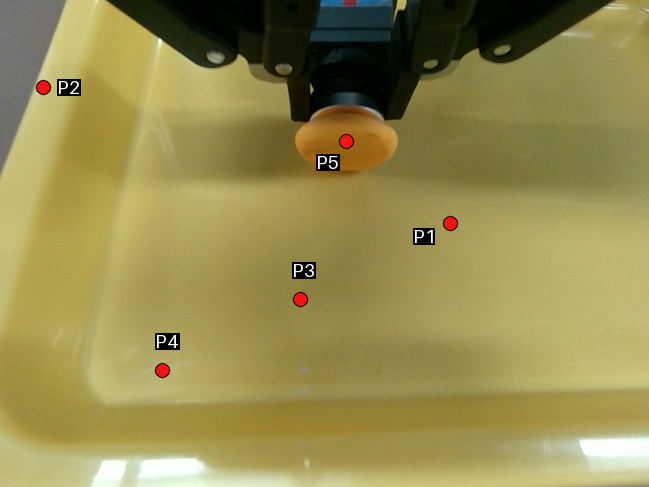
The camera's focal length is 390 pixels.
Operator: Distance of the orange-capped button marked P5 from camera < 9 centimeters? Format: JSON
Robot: {"result": false}
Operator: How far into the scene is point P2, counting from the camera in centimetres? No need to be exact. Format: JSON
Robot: {"result_cm": 15}
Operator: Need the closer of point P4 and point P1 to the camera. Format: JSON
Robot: {"result": "point P4"}
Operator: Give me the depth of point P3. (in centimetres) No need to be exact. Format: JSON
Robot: {"result_cm": 14}
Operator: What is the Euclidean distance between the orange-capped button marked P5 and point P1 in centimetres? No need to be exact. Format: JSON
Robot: {"result_cm": 6}
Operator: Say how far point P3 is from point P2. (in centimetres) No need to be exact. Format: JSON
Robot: {"result_cm": 13}
